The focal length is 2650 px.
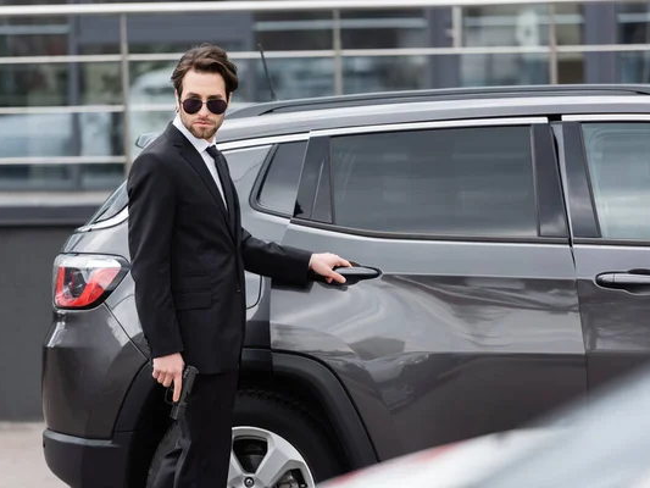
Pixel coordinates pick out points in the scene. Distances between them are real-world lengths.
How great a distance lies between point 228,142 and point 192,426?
131 cm

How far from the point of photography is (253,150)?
913 centimetres

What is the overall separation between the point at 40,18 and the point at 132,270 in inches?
311

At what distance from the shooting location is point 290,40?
1678 cm

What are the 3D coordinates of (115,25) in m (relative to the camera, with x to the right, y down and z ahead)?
(-1.24, -1.30, 15.71)

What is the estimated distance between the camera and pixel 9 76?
15061 mm

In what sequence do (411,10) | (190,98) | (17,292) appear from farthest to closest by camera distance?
1. (411,10)
2. (17,292)
3. (190,98)

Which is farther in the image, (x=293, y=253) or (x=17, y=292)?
(x=17, y=292)

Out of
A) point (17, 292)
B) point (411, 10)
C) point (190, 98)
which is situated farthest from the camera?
point (411, 10)

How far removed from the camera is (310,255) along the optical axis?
862 cm

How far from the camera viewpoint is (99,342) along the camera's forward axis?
8.87 metres

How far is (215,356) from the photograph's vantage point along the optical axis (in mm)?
8062

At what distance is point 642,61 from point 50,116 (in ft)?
11.6

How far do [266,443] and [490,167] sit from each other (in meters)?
1.20

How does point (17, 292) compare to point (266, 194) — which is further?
point (17, 292)

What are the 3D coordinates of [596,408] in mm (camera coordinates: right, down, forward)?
(703, 424, 6840)

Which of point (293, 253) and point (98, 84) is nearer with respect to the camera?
point (293, 253)

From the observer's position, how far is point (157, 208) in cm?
789

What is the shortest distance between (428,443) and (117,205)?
145 centimetres

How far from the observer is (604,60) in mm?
15931

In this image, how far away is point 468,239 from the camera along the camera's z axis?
28.8 feet

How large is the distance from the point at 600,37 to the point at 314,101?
26.9 feet

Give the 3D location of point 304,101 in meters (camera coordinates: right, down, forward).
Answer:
(-0.08, -0.52, 9.62)
